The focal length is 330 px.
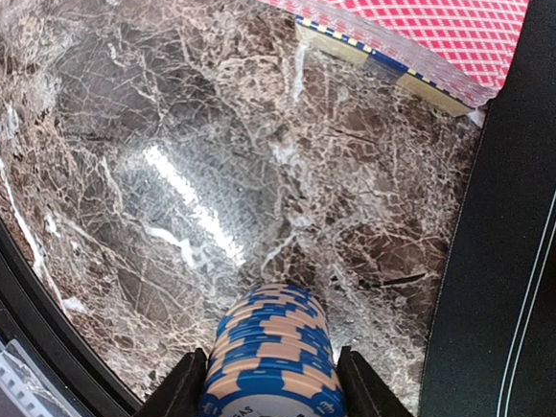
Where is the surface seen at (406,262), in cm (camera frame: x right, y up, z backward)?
(4.9, -2.1, -11.8)

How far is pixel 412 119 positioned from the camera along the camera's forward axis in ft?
0.358

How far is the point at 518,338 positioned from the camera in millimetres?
116

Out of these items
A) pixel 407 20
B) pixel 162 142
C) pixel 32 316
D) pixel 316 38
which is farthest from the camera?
pixel 32 316

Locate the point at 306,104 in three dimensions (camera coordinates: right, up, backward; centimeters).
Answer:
(1.0, 3.7, -11.2)

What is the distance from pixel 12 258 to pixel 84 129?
9.0 cm

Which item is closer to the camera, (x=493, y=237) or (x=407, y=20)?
(x=407, y=20)

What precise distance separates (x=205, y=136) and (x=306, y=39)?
0.051 metres

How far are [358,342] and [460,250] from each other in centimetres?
5.5

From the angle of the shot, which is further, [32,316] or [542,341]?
[32,316]

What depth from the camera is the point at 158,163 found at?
0.398ft

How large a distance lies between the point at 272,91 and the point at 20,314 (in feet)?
0.609

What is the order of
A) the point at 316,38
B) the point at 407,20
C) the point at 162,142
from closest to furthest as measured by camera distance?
1. the point at 407,20
2. the point at 316,38
3. the point at 162,142

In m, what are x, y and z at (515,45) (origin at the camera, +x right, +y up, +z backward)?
(0.067, 0.045, -0.068)

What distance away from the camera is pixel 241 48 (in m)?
0.111

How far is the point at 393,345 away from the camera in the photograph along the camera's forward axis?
12.4 centimetres

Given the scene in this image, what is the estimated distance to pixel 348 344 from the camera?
126 mm

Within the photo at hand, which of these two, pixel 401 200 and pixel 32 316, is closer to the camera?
pixel 401 200

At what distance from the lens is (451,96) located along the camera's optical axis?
0.089 meters

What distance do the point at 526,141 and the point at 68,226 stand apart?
0.201 metres

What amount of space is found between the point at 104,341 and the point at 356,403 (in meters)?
0.126

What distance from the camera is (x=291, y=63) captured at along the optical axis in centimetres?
11.0

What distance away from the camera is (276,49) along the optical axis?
11.0 centimetres
